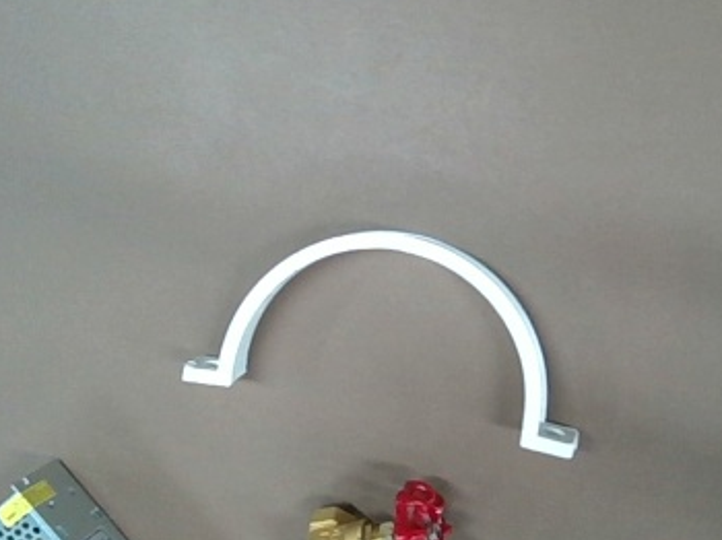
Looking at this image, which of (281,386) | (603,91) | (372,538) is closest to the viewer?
(603,91)

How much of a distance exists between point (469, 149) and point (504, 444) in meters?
0.151

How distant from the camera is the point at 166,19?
0.417m

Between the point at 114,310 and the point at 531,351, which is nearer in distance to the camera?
the point at 531,351

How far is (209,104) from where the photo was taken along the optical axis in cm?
41.7

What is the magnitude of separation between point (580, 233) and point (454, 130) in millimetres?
79

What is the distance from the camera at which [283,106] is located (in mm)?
408

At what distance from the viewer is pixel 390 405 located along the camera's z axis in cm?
41.4

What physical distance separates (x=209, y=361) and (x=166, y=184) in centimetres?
9.4

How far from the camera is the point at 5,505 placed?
0.439 meters

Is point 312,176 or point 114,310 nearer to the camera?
point 312,176

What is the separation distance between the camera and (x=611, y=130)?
37.3 cm

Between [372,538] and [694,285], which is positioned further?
[372,538]

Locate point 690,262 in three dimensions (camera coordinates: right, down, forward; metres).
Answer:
(0.159, -0.004, 0.371)

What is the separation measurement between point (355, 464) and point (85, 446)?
0.152 meters

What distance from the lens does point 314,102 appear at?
1.327 ft

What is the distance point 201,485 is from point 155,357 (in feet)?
0.243

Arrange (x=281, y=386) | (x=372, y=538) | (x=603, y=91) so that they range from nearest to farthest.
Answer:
(x=603, y=91)
(x=372, y=538)
(x=281, y=386)

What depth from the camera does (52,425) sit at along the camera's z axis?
461 millimetres

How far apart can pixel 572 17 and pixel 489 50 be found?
42 millimetres

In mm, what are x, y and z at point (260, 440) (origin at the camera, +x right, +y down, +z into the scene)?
(-52, 91, 433)

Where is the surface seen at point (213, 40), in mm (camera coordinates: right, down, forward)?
(-72, -114, 413)

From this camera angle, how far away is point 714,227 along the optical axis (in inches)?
14.44
